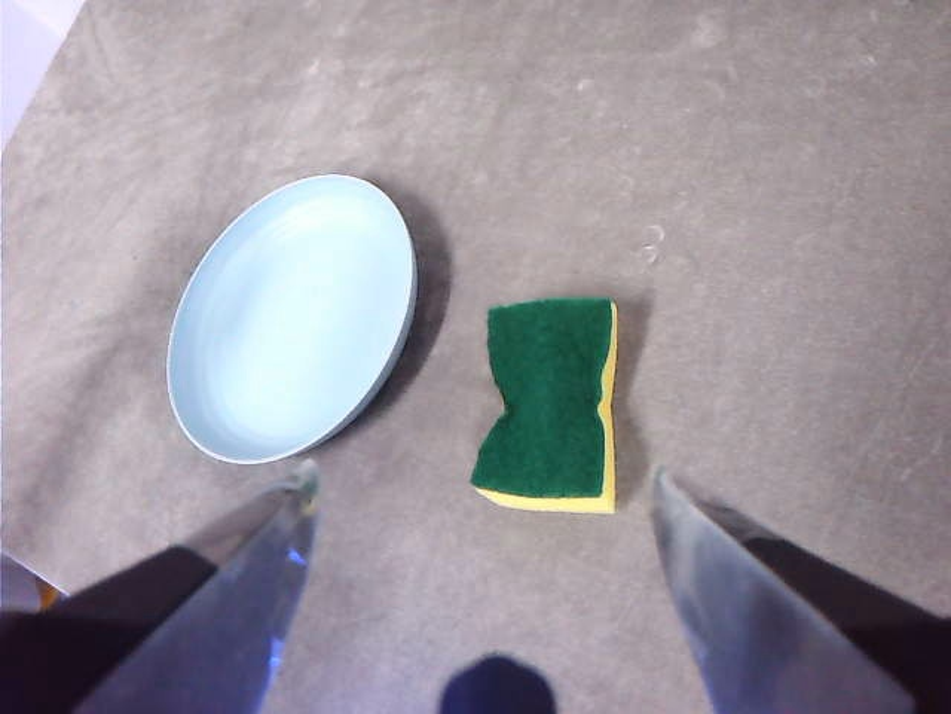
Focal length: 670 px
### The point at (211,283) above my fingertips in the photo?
yes

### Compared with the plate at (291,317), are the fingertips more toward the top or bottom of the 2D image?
bottom

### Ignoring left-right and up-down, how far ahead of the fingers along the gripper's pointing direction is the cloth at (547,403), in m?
0.172

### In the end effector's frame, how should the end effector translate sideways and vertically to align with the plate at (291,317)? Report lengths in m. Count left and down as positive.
[0.133, 0.070]

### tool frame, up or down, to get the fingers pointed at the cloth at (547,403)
down

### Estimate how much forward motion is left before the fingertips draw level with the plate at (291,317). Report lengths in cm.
32.2

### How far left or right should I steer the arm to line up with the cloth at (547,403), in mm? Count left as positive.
-29

